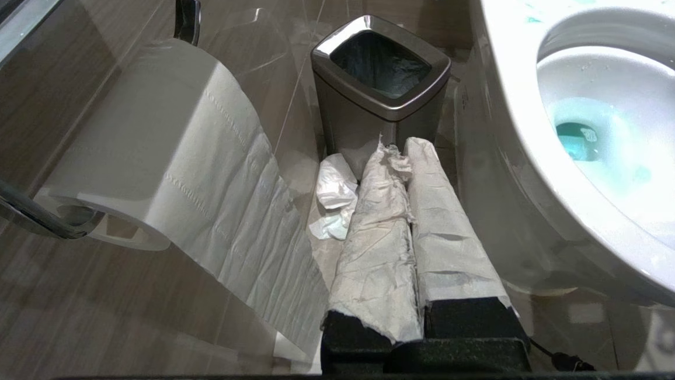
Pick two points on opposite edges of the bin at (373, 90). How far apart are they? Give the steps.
Actual span: about 26.9 cm
Edges: (322, 117), (443, 54)
Span in pixels = sqrt((443 - 322)^2 + (117 - 54)^2) = 136 px
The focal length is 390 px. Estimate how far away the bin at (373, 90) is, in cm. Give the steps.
Depth = focal length * actual span / span in pixels = 390 * 26.9 / 136 = 77.1 cm
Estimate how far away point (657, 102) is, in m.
0.611
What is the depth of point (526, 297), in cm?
80.6
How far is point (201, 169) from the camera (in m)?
0.216
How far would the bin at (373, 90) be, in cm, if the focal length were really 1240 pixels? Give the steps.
Depth = focal length * actual span / span in pixels = 1240 * 26.9 / 136 = 245.3 cm
